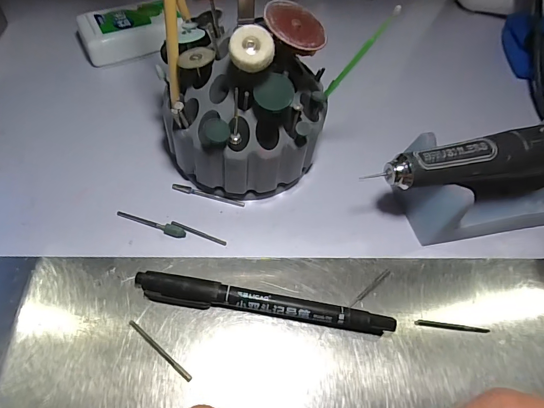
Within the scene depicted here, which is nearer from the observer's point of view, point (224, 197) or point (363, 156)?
point (224, 197)

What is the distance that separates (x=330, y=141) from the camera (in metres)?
0.28

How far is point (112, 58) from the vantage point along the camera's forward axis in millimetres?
302

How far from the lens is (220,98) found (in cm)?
20.5

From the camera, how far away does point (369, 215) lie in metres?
0.25

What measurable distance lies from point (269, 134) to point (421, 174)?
0.280ft

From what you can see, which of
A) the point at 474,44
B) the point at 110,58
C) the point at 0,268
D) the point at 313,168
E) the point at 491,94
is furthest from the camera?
the point at 474,44

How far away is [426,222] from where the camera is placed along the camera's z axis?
235 millimetres

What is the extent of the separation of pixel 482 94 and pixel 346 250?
202mm

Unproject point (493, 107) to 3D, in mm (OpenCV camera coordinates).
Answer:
(174, -77, 313)

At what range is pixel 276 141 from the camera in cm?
21.2

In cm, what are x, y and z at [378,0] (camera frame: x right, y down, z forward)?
(11.5, -22.2, 42.0)

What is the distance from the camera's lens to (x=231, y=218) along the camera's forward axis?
0.775ft

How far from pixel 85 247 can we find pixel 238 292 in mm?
97

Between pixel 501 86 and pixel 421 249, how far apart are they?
198 mm

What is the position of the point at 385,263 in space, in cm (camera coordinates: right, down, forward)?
(6.7, 3.5, 22.8)

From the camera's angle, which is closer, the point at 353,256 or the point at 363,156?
the point at 353,256

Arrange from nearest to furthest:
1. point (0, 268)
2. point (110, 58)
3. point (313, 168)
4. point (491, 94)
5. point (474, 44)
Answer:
1. point (0, 268)
2. point (313, 168)
3. point (110, 58)
4. point (491, 94)
5. point (474, 44)

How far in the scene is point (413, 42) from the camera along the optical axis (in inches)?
15.32

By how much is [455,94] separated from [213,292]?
0.885 ft

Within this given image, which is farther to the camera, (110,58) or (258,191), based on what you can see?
(110,58)

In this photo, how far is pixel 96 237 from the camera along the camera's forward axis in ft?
0.72

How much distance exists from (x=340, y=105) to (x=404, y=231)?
0.404 feet
